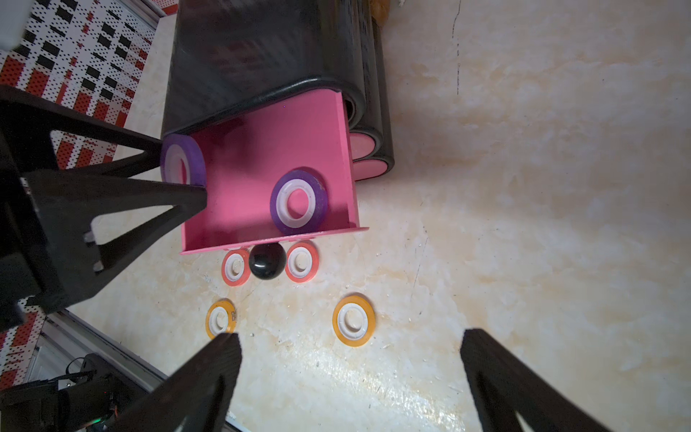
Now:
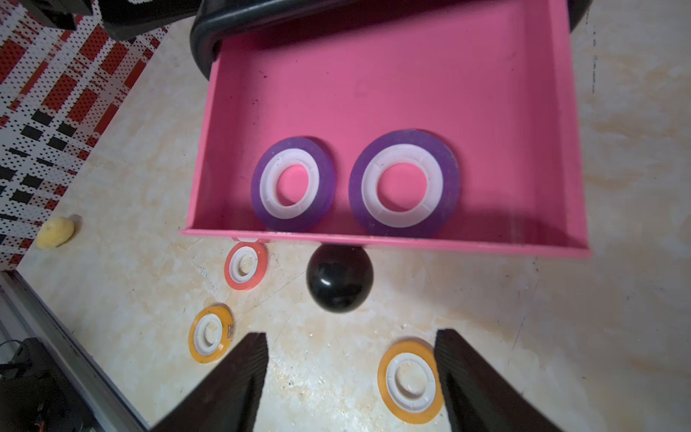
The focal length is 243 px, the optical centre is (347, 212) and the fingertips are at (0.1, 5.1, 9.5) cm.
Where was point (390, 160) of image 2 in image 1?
[290, 189]
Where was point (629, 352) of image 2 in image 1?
[480, 274]
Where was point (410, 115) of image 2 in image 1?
[297, 160]
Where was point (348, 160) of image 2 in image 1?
[270, 193]
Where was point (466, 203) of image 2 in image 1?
[332, 206]
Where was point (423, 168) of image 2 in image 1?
[306, 191]
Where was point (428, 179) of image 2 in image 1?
[309, 197]
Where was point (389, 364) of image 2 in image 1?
[339, 313]
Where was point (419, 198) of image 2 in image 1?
[306, 208]
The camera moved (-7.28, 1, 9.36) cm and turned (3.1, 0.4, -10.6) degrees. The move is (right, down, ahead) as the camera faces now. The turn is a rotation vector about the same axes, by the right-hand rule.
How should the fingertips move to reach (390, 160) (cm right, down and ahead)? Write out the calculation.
In image 1: (290, 189)
Lens distortion: small
With the camera's turn undone = (290, 189) rotated by (-3.1, -0.4, 10.6) degrees = (292, 192)
Parallax in x = 292 − 390 = -98 px
Pixels from centre = 292 − 347 = -55 px
Depth = (focal length × move right − pixels from centre × move ahead) / parallax = (243 × (-7.28) − (-55) × 9.36) / (-98) = (-1769.04 − (-514.8)) / (-98) = -1254.24 / (-98) = 12.8 cm
Right of the camera ≈ 2.3 cm
Down from the camera ≈ -2.6 cm
From the fingertips = (right, down, depth) − fingertips = (2.3, -2.6, 12.8) − (0.1, 5.1, 9.5) = (2.2, -7.7, 3.3) cm
If I closed now, would that point be between the fingertips? no
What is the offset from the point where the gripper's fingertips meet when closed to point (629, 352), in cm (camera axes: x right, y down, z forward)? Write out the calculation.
In image 1: (480, 274)
Lens distortion: small
With the camera's turn undone = (480, 274) rotated by (-3.1, -0.4, 10.6) degrees = (465, 312)
Parallax in x = 465 − 629 = -164 px
Pixels from centre = 465 − 347 = 118 px
Depth = (focal length × move right − pixels from centre × move ahead) / parallax = (243 × (-7.28) − 118 × 9.36) / (-164) = (-1769.04 − 1104.48) / (-164) = -2873.52 / (-164) = 17.5 cm
Right of the camera ≈ 20.5 cm
Down from the camera ≈ 9.5 cm
From the fingertips = (right, down, depth) − fingertips = (20.5, 9.5, 17.5) − (0.1, 5.1, 9.5) = (20.4, 4.4, 8.0) cm
If I closed now, would that point be between the fingertips? no
